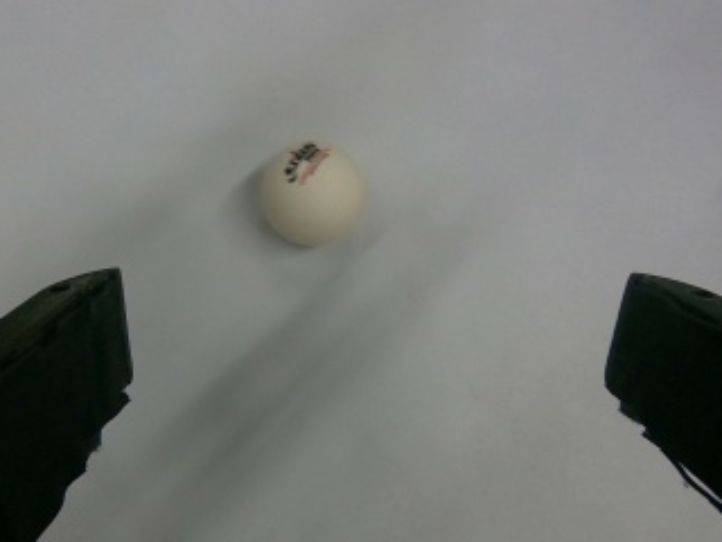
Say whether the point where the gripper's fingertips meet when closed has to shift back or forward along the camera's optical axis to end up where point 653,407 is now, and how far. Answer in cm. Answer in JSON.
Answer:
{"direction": "back", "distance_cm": 3.2}

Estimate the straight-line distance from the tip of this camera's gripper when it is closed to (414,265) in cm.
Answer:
9.8

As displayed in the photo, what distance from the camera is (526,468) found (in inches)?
7.81

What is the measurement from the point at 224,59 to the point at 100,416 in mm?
186

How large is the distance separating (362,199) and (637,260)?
129 millimetres

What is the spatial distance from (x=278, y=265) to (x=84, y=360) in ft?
0.431

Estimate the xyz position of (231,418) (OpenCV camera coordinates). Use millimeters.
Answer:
(-50, 57, 186)

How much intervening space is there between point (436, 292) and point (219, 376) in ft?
0.310

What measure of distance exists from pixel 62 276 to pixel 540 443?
20.3cm

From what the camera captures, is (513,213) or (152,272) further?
(513,213)

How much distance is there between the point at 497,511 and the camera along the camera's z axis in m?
0.193

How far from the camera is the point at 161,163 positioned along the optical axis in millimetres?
202

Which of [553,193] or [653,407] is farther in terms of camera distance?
[553,193]

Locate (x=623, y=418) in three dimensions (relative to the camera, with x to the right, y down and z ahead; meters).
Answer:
(0.107, 0.061, 0.208)

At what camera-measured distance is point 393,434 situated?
0.193m

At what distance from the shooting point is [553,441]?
20.2cm

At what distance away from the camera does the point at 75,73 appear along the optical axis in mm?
205

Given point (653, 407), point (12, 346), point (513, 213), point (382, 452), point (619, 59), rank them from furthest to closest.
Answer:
point (619, 59) → point (513, 213) → point (382, 452) → point (653, 407) → point (12, 346)

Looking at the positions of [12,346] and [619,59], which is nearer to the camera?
[12,346]

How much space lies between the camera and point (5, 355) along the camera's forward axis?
58 mm

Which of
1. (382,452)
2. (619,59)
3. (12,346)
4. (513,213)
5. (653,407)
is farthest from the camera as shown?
(619,59)

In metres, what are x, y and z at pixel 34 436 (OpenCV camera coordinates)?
(-0.043, 0.022, 0.061)

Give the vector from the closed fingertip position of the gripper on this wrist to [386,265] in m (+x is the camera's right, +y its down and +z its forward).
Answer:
(0.010, -0.010, 0.094)

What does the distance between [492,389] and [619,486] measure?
0.062m

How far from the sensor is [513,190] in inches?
8.78

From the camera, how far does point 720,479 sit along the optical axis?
0.072 metres

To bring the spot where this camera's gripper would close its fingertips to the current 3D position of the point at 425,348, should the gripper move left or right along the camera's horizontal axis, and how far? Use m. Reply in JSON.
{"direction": "right", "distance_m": 0.025}
